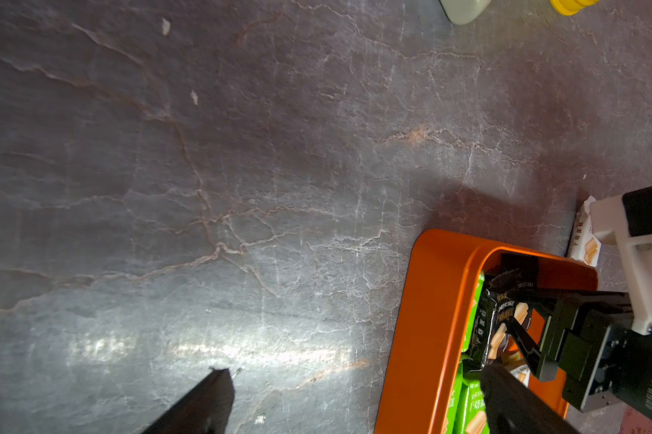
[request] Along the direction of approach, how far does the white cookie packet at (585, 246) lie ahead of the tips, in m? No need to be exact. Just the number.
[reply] 0.22
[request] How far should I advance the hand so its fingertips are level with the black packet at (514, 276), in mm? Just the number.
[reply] 127
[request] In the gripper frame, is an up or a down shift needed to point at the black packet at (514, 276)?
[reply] down
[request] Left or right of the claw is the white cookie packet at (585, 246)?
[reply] right
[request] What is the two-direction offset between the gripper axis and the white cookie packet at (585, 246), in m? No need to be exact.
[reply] 0.28 to the right; 0.07 down
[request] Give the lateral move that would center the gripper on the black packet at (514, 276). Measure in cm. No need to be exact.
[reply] 14 to the right
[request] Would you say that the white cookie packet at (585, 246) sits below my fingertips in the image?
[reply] no
